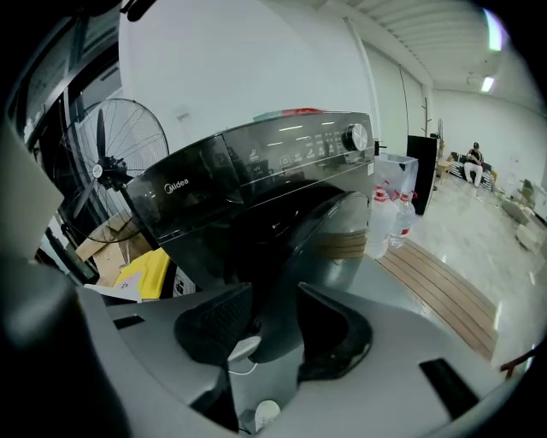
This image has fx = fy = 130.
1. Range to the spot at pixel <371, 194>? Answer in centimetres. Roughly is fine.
35
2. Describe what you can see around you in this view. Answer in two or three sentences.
My dark gripper fingers are in front of a black Midea appliance with a control panel and a round knob. A large black fan stands to the left near something bright yellow, and clear plastic containers with red parts are to the right. In the background, a person is sitting in a bright room with white walls and a shiny floor.
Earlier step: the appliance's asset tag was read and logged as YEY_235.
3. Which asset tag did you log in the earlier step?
The asset tag I logged was YEY_235.
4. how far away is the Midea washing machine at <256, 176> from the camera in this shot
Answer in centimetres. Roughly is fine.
21
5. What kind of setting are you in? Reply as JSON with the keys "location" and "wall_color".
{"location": "indoors", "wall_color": "white"}
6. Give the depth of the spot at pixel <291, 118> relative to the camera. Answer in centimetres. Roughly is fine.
19
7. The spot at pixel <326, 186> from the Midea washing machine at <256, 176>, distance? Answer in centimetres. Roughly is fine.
15
